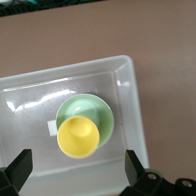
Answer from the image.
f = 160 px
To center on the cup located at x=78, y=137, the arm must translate left.
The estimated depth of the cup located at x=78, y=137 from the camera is 353 mm.
